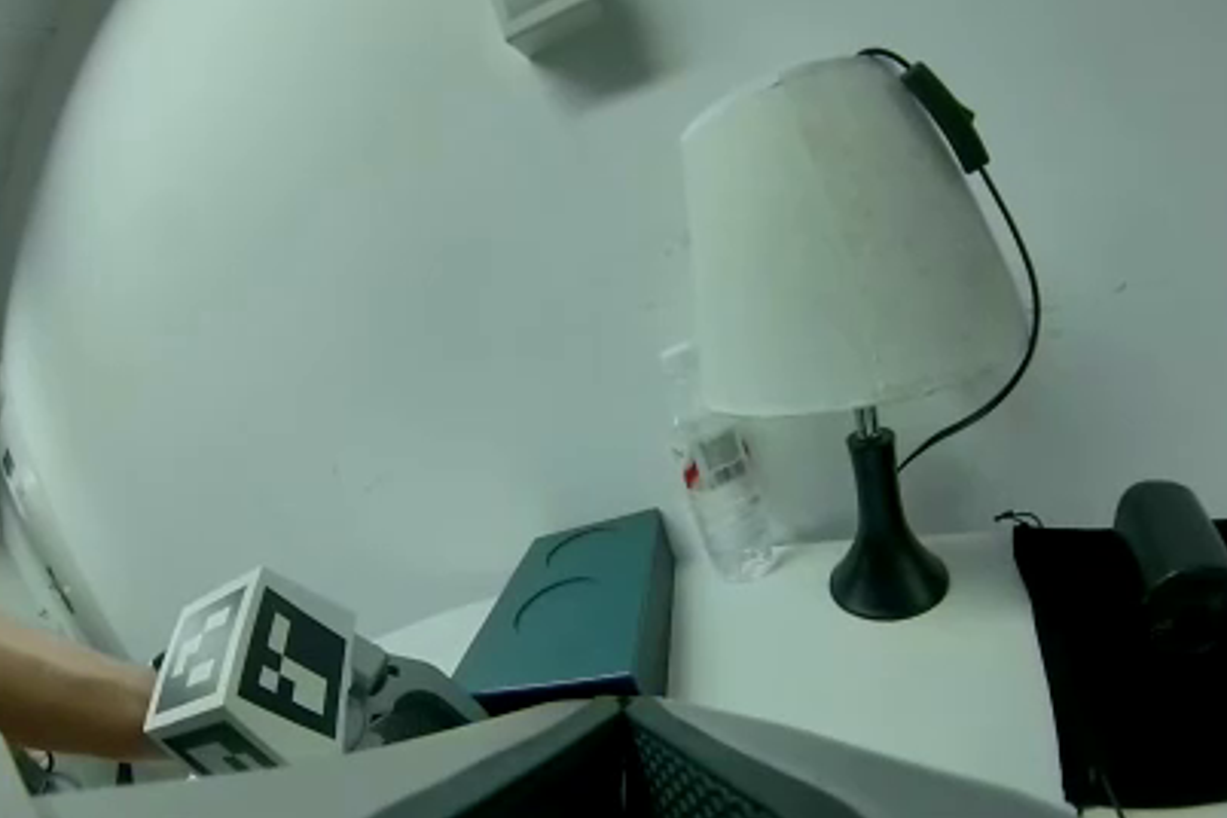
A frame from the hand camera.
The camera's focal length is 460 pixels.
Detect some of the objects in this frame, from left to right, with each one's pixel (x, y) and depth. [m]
- dark teal box: [587, 611]; 0.355 m
- clear plastic bottle: [715, 468]; 0.387 m
- white table lamp: [843, 254]; 0.191 m
- black cylindrical object: [886, 572]; 0.329 m

